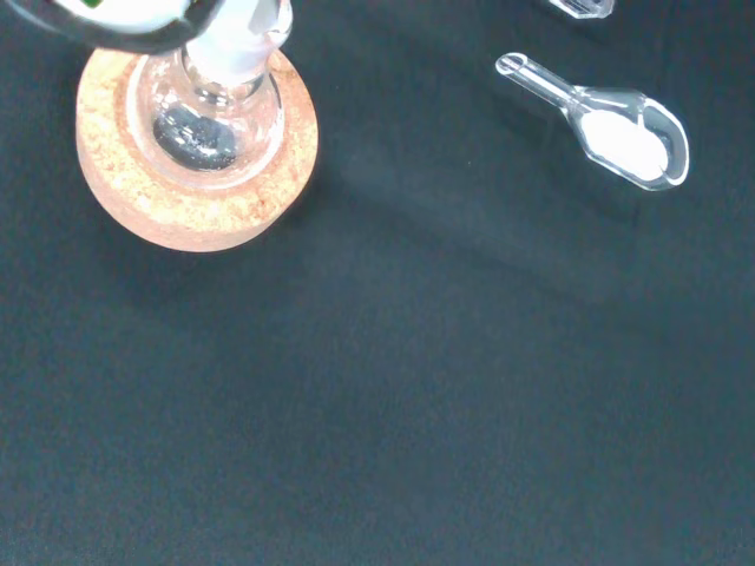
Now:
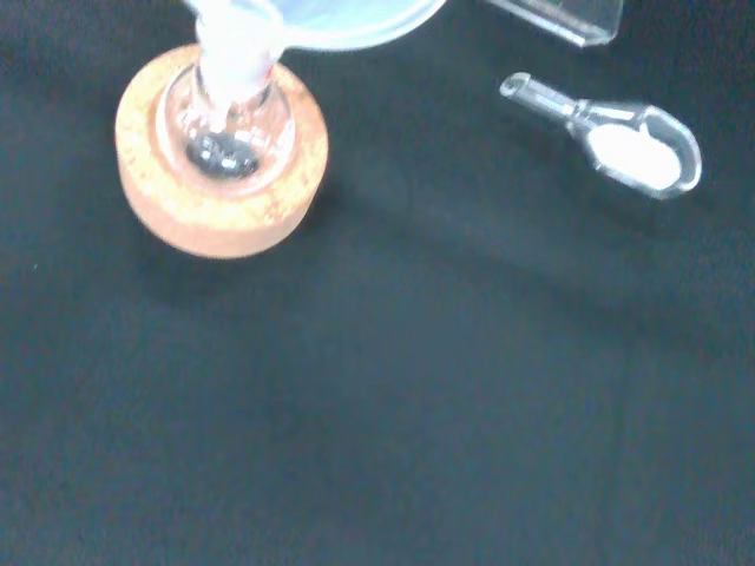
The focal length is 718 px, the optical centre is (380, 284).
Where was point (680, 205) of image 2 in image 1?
[665, 196]
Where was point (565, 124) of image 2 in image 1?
[560, 108]
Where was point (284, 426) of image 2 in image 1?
[265, 437]
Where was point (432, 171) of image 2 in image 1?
[421, 155]
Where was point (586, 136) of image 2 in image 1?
[580, 121]
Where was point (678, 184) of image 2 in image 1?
[667, 177]
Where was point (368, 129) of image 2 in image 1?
[355, 106]
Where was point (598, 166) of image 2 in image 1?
[590, 155]
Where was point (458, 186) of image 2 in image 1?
[448, 173]
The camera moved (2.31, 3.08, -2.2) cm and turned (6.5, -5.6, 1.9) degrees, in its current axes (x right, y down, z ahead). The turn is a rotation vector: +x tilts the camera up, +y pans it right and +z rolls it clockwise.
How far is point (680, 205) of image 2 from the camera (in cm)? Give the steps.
In image 1: (665, 196)
Lens distortion: small
With the camera's turn undone = (665, 196) rotated by (-6.5, 5.6, -1.9) degrees = (745, 265)
Parallax in x = 745 − 680 = 65 px
Pixels from centre = 745 − 380 = 365 px
Depth = (focal length × move right − pixels from centre × move ahead) / parallax = (718 × 2.31 − 365 × (-2.2)) / 65 = (1658.58 − (-803)) / 65 = 2461.58 / 65 = 37.9 cm
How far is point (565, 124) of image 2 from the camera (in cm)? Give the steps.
In image 1: (560, 108)
Lens distortion: small
With the camera's turn undone = (560, 108) rotated by (-6.5, 5.6, -1.9) degrees = (627, 182)
Parallax in x = 627 − 565 = 62 px
Pixels from centre = 627 − 380 = 247 px
Depth = (focal length × move right − pixels from centre × move ahead) / parallax = (718 × 2.31 − 247 × (-2.2)) / 62 = (1658.58 − (-543.4)) / 62 = 2201.98 / 62 = 35.5 cm
